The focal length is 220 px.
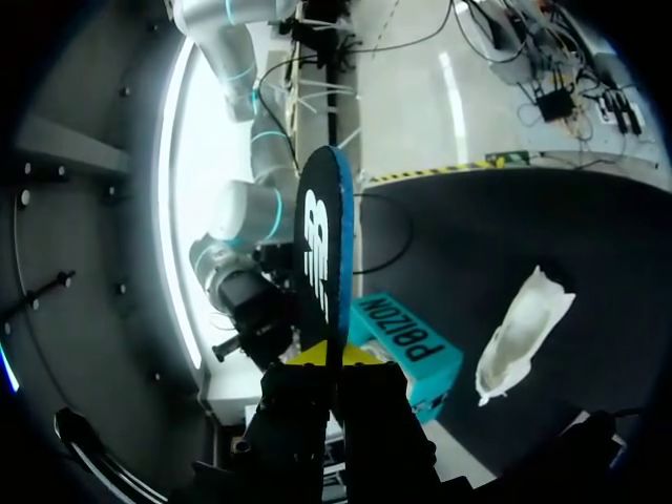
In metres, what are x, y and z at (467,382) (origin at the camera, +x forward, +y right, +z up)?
(0.418, 0.325, -0.310)

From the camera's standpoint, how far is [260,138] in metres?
0.45

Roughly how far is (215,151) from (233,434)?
15.242 ft

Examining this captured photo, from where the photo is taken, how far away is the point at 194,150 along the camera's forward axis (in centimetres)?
230.4

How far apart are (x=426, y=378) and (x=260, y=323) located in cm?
37.3

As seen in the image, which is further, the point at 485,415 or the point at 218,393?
the point at 218,393

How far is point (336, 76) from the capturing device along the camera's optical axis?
2547 mm

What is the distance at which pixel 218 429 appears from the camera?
276.4 centimetres

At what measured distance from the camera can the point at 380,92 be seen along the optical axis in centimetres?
176.4

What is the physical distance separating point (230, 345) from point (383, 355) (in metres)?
0.59

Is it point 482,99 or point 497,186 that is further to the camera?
point 482,99

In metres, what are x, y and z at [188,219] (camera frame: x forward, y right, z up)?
(2.502, -2.027, 0.525)

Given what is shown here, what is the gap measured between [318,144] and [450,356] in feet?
10.24

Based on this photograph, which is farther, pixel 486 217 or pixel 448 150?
pixel 448 150

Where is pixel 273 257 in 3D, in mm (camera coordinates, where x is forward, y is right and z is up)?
(2619, -774, 8)

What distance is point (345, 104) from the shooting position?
2467 millimetres

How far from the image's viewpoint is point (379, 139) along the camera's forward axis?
6.466ft

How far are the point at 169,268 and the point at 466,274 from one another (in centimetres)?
303.8

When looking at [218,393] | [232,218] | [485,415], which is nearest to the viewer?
[232,218]

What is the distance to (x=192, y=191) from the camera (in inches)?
95.92

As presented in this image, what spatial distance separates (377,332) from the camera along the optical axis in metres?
0.56

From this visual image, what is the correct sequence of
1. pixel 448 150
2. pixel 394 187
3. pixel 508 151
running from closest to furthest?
1. pixel 394 187
2. pixel 508 151
3. pixel 448 150

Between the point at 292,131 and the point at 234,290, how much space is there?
8.788 ft
